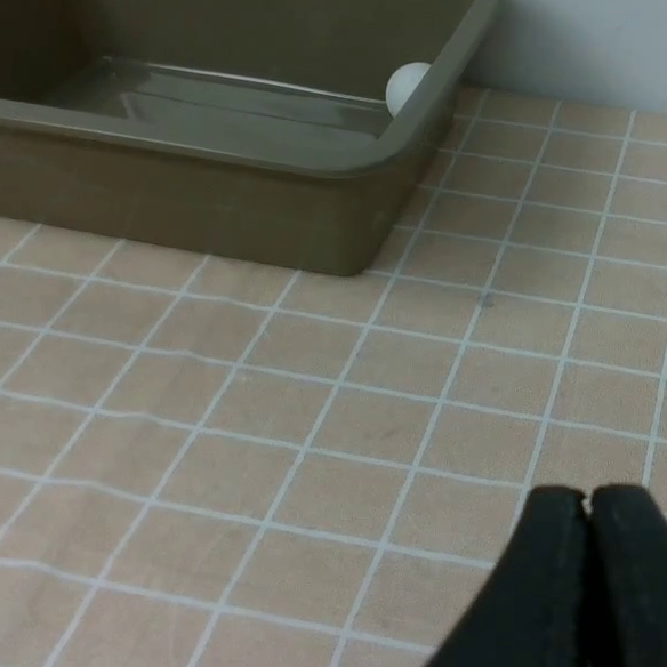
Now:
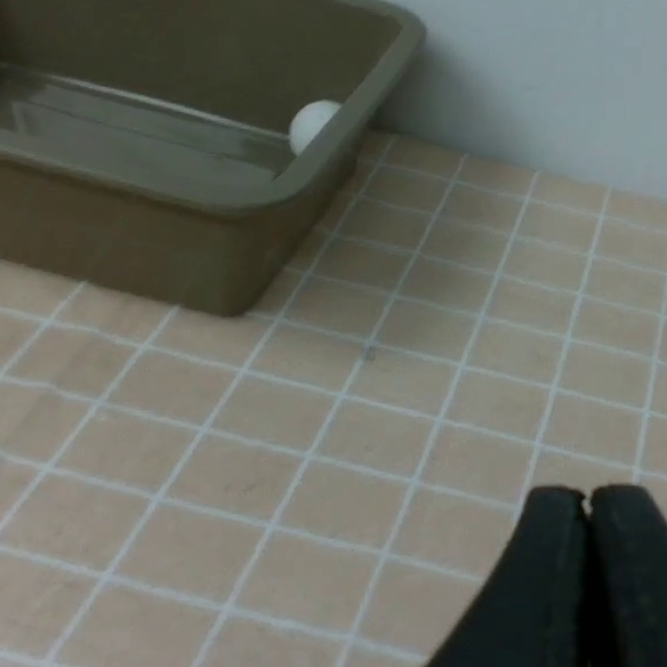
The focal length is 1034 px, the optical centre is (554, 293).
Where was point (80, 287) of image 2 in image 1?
[206, 259]
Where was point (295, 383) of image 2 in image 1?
[420, 334]
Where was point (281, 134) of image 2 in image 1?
[377, 99]
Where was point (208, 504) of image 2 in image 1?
[350, 453]
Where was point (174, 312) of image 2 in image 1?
[296, 276]
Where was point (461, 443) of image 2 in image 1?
[589, 379]
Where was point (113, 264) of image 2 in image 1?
[236, 234]
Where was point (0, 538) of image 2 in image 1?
[162, 495]
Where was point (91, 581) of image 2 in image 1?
[253, 529]
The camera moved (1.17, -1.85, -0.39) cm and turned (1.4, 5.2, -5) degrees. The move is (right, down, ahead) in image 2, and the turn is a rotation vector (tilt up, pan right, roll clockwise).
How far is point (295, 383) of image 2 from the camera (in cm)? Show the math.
Same point in image 1: (420, 334)
Lens distortion: small
Corrected for the turn = (420, 334) rotated by (-1.4, -5.2, 5) degrees = (319, 344)
Parallax in y = 344 − 383 = -39 px
Pixels from centre = 344 − 293 = 51 px
Depth = (focal length × move down − pixels from centre × move ahead) / parallax = (1034 × (-1.85) − 51 × (-0.39)) / (-39) = (-1912.9 − (-19.89)) / (-39) = -1893.01 / (-39) = 48.5 cm
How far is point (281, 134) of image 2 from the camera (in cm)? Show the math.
Same point in image 1: (377, 99)
Lens distortion: small
Corrected for the turn = (377, 99) rotated by (-1.4, -5.2, 5) degrees = (297, 103)
Parallax in y = 103 − 134 = -31 px
Pixels from centre = 103 − 293 = -190 px
Depth = (focal length × move down − pixels from centre × move ahead) / parallax = (1034 × (-1.85) − (-190) × (-0.39)) / (-31) = (-1912.9 − 74.1) / (-31) = -1987 / (-31) = 64.1 cm
